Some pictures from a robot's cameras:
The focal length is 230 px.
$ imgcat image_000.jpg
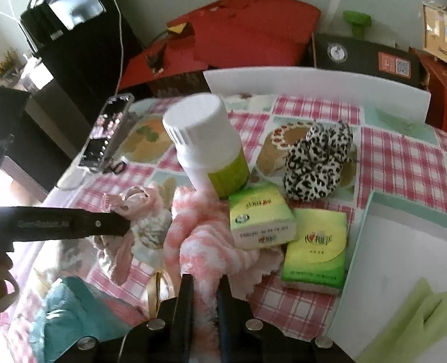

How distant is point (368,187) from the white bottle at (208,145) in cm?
Approximately 16.0 centimetres.
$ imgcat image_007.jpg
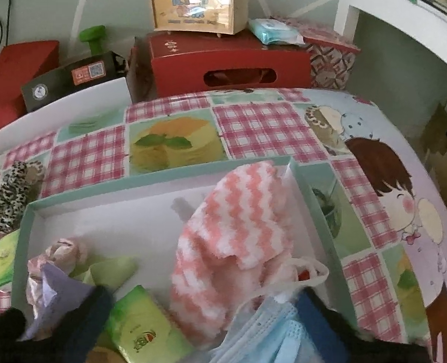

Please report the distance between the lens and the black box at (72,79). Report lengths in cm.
Approximately 30.0 centimetres.
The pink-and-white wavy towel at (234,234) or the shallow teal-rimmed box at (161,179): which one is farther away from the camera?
The shallow teal-rimmed box.
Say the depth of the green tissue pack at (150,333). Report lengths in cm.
Approximately 12.2 centimetres.
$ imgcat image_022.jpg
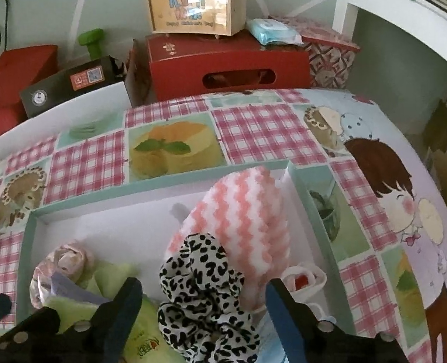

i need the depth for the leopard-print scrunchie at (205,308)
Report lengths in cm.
Approximately 12.0 centimetres.
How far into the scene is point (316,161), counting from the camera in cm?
Approximately 26.8 centimetres.
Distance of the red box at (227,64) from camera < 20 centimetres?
Nope.
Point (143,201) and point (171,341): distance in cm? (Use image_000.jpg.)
Approximately 14.0 centimetres.
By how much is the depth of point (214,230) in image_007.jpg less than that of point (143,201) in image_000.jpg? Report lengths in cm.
4.6 centimetres.
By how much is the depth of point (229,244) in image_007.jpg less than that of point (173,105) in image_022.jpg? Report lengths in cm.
19.0 centimetres.
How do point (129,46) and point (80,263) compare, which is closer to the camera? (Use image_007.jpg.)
Point (80,263).
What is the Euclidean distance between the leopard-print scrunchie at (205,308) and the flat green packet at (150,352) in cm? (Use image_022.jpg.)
Approximately 5.8 centimetres.
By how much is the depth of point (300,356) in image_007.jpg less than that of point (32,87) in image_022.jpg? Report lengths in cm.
16.7 centimetres.
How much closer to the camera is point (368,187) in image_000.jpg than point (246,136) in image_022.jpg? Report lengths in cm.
9.4 centimetres.
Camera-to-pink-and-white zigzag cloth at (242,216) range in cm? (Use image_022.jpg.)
Approximately 16.4 centimetres.
